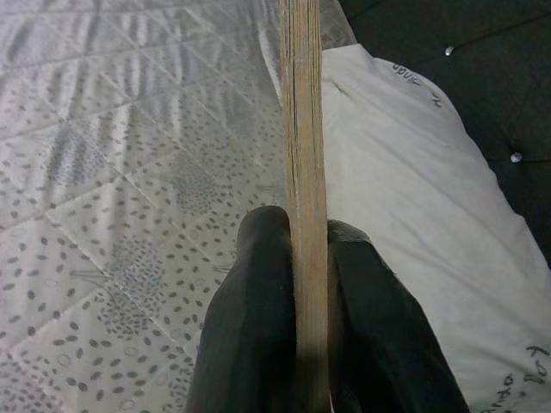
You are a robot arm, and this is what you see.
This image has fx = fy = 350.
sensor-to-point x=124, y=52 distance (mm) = 556
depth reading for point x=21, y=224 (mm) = 353
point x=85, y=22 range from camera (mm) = 551
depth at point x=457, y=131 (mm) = 574
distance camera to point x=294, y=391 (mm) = 62
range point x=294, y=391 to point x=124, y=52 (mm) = 621
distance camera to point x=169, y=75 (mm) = 577
